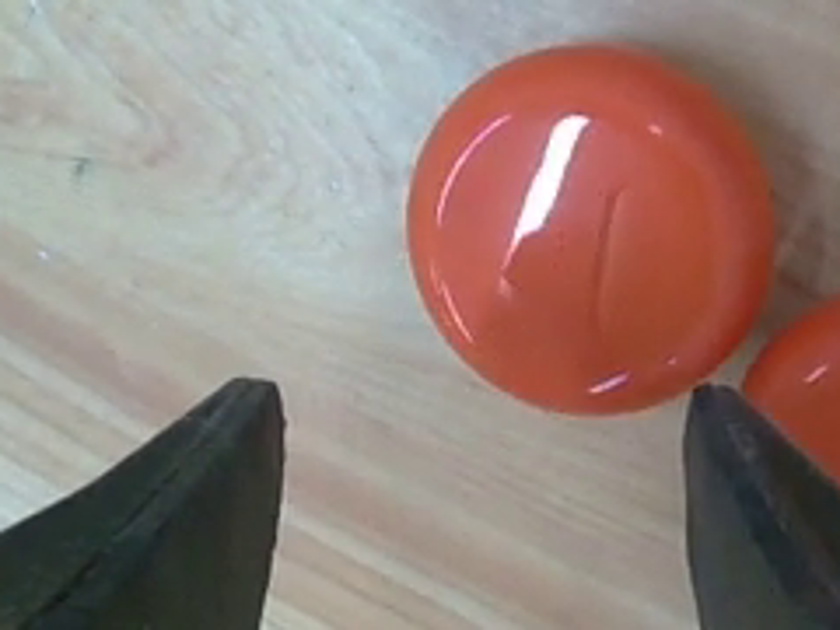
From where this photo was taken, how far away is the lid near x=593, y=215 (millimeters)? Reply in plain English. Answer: The distance from the camera to the lid near x=593, y=215 is 171 millimeters.
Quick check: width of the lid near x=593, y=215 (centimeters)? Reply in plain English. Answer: The lid near x=593, y=215 is approximately 4.8 centimeters in width.
